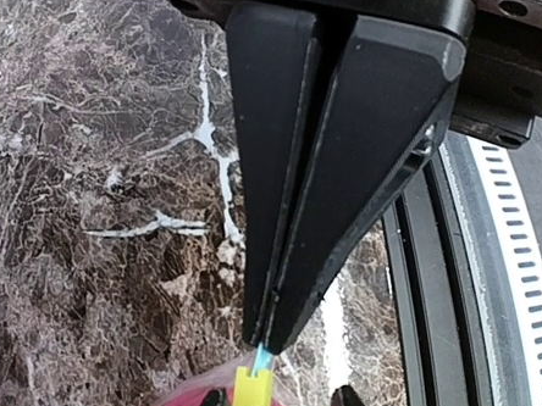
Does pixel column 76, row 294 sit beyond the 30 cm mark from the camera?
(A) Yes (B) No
B
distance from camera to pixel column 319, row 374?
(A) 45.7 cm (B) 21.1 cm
B
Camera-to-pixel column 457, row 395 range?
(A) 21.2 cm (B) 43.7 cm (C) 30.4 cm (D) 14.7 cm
A
